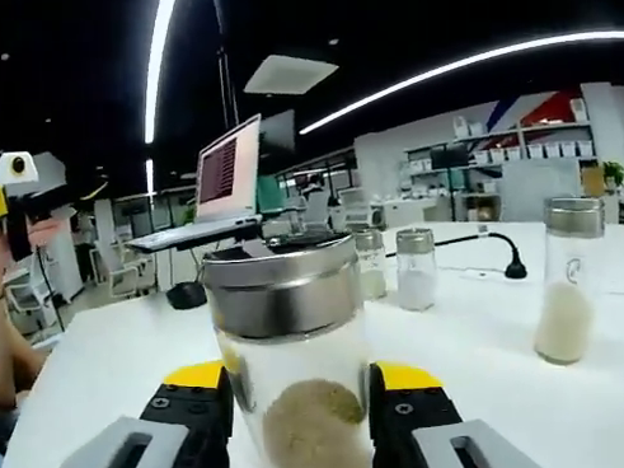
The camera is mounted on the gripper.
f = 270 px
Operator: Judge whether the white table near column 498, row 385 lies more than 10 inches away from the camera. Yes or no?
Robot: No.
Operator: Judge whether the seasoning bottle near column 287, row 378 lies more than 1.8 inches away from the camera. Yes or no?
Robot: Yes.
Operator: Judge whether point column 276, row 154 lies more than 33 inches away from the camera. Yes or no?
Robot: Yes.
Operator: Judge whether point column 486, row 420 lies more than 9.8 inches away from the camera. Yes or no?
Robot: No.
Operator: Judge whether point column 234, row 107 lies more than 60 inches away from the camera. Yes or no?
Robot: No.
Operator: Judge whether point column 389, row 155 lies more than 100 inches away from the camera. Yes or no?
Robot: Yes.
